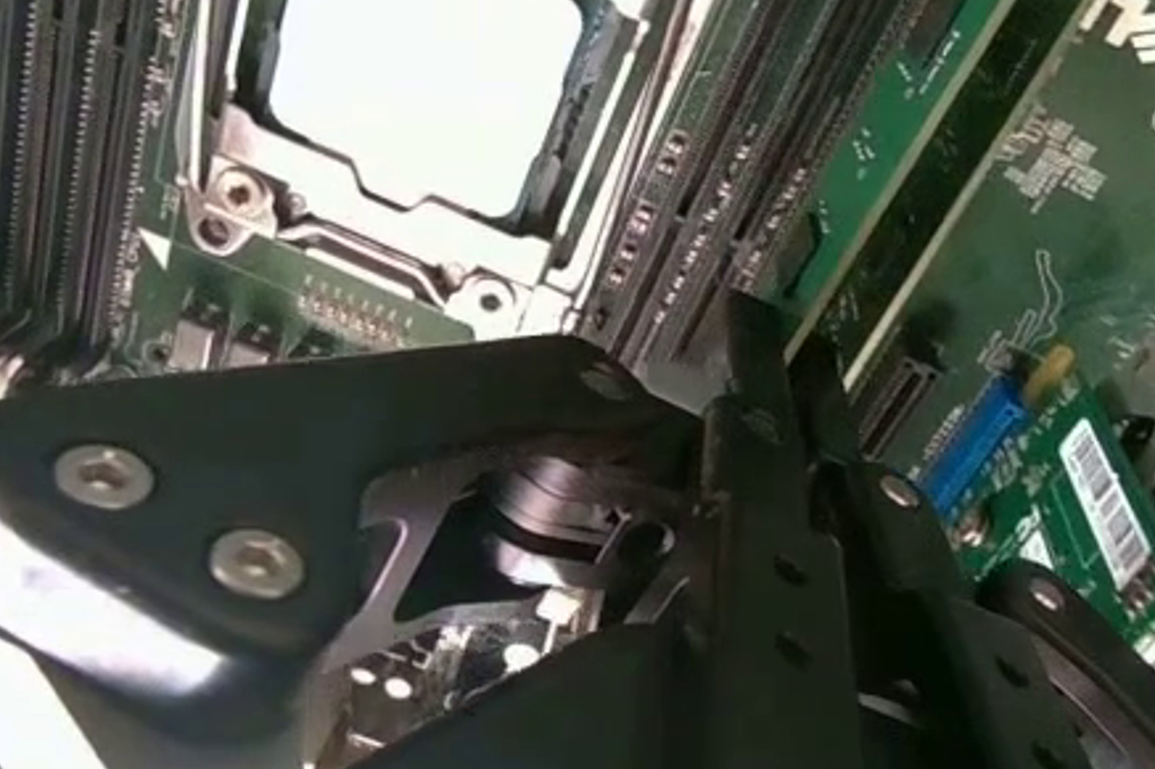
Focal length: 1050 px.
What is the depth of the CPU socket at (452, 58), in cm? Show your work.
Real span ~ 7.9 cm
Endpoints: (198, 43), (684, 73)
Span in pixels = sqrt((684 - 198)**2 + (73 - 43)**2) = 487 px
Depth = focal length * real span / span in pixels = 1050 * 7.9 / 487 = 17.0 cm
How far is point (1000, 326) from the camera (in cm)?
18.7
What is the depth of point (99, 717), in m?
0.07
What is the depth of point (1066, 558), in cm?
15.2
